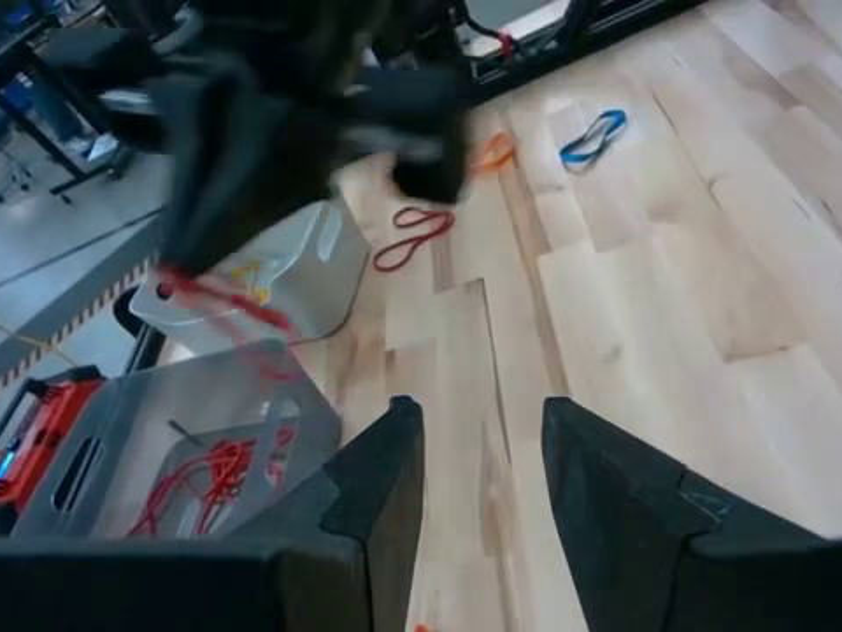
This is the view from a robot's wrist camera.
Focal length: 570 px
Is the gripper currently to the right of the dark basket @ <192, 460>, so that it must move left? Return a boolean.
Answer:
true
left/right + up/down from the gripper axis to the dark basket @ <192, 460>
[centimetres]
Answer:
left by 20.6 cm and down by 20.7 cm
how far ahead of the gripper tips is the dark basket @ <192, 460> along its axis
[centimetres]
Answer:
29.5 cm
